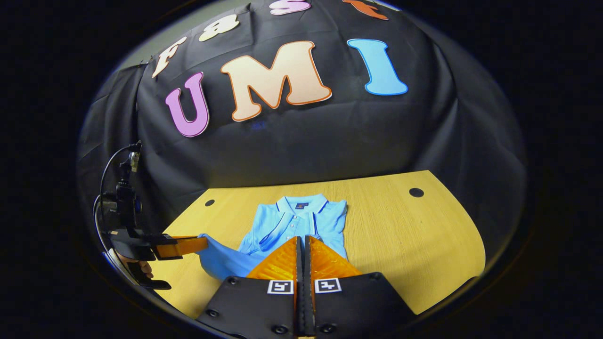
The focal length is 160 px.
Need the closer of the surface at (223,113) and the surface at (273,272) to the camera. Use a full sentence.
From the camera's viewpoint, the closer of the surface at (223,113) and the surface at (273,272) is the surface at (273,272).
Looking at this photo, what's the depth of the surface at (363,66)? Use a full sentence.
By my estimate, the surface at (363,66) is 351 millimetres from the camera.
What's the depth of the surface at (263,158) in this frame? Use a full sentence.
From the viewpoint of this photo, the surface at (263,158) is 559 millimetres away.
